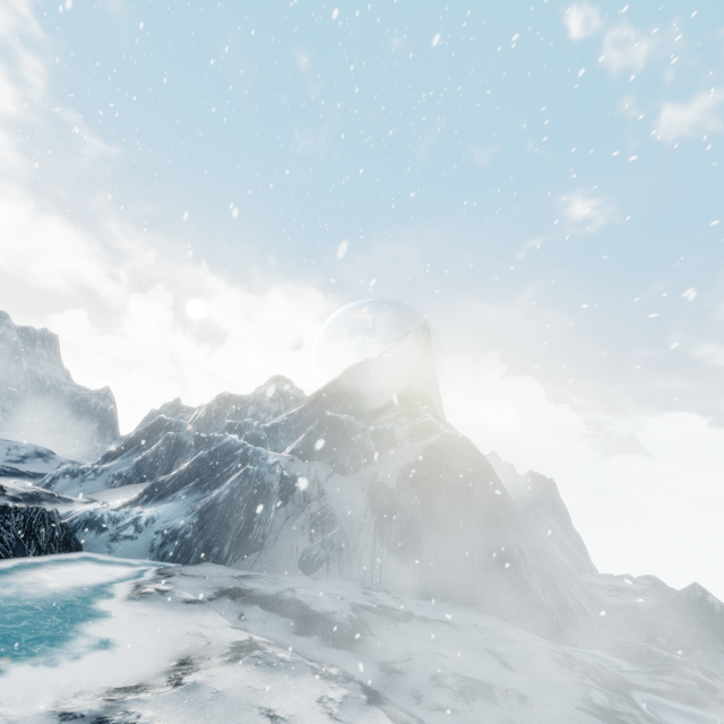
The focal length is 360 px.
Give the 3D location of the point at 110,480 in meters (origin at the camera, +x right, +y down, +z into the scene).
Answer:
(-18.00, 8.45, 25.89)

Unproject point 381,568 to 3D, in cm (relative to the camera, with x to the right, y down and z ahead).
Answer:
(97, 1010, 1770)

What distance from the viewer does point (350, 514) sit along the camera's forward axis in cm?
2042

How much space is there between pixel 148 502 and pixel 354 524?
34.3ft

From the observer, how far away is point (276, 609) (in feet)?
34.3

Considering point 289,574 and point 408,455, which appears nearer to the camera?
point 289,574

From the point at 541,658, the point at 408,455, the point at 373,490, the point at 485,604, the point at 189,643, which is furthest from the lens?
the point at 408,455

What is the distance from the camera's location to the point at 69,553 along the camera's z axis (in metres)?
12.5

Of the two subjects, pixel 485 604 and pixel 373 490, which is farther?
pixel 373 490

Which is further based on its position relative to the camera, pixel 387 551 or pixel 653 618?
pixel 653 618

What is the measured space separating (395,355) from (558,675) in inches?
1770

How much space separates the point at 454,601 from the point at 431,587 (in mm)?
1211

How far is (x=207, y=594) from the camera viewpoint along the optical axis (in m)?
10.8

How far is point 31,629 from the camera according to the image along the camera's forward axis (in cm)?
751

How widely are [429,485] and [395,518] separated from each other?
142 inches

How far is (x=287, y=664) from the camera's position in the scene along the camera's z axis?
696 cm

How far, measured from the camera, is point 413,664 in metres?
8.98

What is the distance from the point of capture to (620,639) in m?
19.5

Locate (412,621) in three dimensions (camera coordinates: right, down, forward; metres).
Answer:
(1.79, 9.22, 12.86)

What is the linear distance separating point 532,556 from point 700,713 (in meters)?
9.75

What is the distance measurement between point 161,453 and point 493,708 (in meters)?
28.3

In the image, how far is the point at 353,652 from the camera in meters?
9.26

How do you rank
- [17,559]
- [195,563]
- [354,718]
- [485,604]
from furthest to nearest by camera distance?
1. [485,604]
2. [195,563]
3. [17,559]
4. [354,718]
